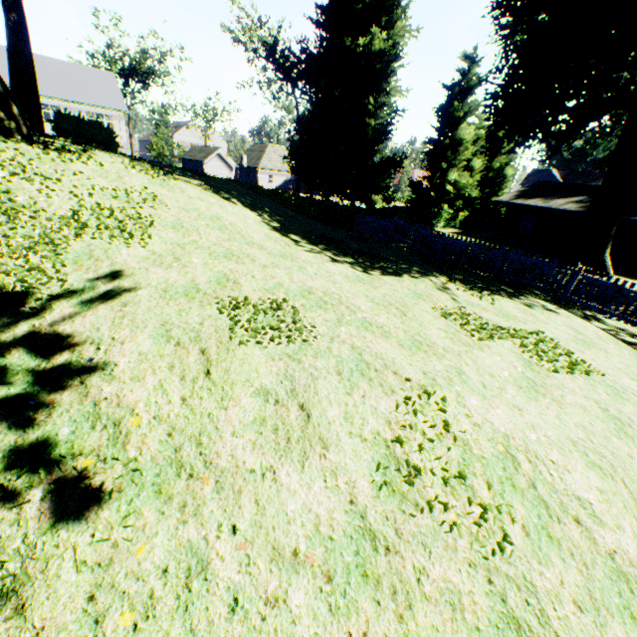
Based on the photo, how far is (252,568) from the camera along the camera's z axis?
260 centimetres

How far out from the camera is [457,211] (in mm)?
35250

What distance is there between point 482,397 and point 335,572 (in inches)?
117

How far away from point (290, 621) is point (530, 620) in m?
2.23

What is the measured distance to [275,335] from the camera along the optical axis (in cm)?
437

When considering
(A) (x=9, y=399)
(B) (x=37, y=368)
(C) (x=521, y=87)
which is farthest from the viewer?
(C) (x=521, y=87)

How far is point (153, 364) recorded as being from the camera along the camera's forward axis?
358cm

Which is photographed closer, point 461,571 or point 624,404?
point 461,571

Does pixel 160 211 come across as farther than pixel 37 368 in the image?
Yes

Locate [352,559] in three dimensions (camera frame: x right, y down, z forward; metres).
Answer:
(0.30, 2.13, 2.80)

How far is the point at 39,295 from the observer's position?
4.43 metres

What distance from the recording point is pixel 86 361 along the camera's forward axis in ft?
12.0

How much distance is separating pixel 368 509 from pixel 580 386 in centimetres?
490

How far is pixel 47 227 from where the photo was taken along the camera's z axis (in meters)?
5.48

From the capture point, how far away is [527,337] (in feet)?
22.1

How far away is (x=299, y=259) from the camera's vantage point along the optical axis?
795 centimetres

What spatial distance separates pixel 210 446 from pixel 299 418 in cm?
95

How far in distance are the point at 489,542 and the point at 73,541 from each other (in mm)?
3691

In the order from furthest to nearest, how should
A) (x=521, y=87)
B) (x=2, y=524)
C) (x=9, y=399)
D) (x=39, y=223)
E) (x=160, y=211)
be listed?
1. (x=521, y=87)
2. (x=160, y=211)
3. (x=39, y=223)
4. (x=9, y=399)
5. (x=2, y=524)

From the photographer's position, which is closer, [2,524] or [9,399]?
[2,524]

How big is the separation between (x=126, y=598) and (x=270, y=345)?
104 inches

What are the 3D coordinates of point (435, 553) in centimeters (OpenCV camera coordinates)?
(110, 221, 298)

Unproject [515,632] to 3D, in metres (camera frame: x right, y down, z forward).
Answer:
(1.74, 2.79, 2.83)
